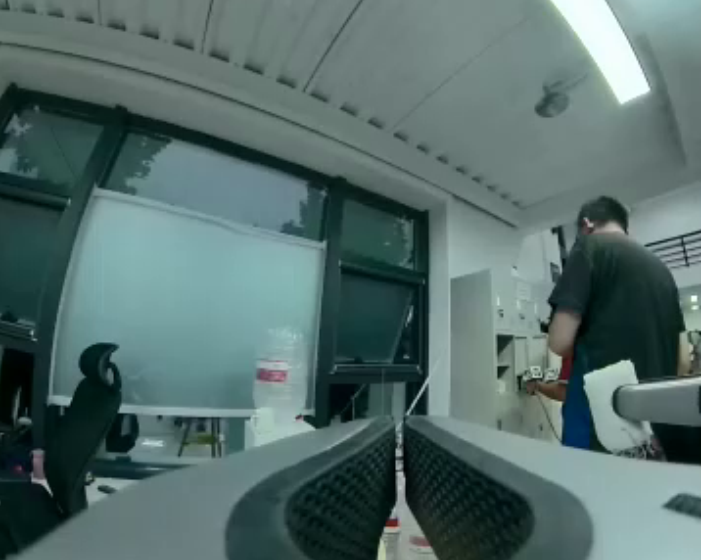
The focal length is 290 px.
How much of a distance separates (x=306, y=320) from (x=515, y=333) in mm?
1536

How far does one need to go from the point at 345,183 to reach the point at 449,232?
0.991 meters

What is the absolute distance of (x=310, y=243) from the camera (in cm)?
220.0

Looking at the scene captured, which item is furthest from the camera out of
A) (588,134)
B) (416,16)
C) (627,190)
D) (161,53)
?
(627,190)

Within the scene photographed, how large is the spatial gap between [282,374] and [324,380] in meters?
0.692

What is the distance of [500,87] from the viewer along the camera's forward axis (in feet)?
5.219

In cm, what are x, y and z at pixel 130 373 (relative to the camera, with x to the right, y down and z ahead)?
(-128.3, 52.9, 150.7)

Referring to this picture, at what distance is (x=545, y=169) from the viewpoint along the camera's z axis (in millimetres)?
2316

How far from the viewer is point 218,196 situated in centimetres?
194.3

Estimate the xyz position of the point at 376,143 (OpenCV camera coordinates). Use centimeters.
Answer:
(18.8, -105.3, 216.2)

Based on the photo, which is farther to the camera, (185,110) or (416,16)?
(185,110)

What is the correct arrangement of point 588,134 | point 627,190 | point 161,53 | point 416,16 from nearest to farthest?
point 416,16 → point 161,53 → point 588,134 → point 627,190

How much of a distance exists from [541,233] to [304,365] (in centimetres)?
362.6

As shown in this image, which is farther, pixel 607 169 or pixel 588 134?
pixel 607 169

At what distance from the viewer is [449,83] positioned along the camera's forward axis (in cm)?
165.4

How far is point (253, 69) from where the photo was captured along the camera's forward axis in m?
1.694

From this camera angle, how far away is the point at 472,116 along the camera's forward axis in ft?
6.213

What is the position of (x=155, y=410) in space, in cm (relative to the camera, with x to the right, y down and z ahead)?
(-115.0, 74.9, 152.6)

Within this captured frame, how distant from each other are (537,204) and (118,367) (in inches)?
157.17

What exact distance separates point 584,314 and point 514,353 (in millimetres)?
1351

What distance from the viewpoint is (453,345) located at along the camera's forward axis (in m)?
2.192

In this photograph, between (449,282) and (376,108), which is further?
(449,282)

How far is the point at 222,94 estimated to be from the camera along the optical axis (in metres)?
1.646
